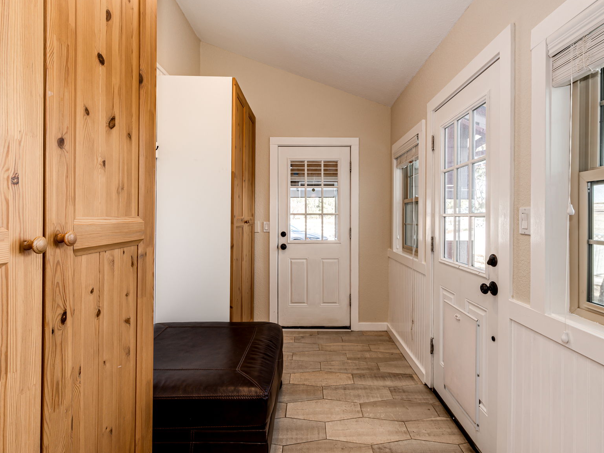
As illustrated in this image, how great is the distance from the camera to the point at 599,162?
1136 mm

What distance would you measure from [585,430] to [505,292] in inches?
22.0

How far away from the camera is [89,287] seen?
834mm

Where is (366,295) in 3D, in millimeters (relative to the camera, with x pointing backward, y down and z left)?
(-3879, 735, -694)

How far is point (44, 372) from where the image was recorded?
70cm

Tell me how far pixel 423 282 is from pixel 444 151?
946 millimetres

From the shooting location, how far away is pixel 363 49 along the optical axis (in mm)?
2746

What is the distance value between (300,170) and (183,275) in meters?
1.78

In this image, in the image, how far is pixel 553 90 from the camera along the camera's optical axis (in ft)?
4.07

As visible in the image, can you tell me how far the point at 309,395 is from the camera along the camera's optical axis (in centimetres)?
240

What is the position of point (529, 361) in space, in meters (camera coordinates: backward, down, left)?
(-1.36, 0.51, -0.87)

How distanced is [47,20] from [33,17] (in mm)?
32

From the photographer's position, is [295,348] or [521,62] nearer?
[521,62]

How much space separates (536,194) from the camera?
4.22 feet

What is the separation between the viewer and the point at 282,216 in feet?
12.7

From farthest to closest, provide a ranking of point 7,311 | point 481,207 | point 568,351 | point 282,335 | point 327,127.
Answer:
point 327,127, point 282,335, point 481,207, point 568,351, point 7,311

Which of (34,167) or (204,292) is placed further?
(204,292)

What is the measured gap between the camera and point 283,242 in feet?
12.7

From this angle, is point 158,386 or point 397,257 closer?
point 158,386

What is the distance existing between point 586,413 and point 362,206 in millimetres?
2897

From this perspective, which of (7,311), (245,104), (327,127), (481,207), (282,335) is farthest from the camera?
(327,127)

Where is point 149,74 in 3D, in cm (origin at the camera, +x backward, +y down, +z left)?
(-110, -45, 45)

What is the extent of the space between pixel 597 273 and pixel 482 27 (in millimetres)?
1274
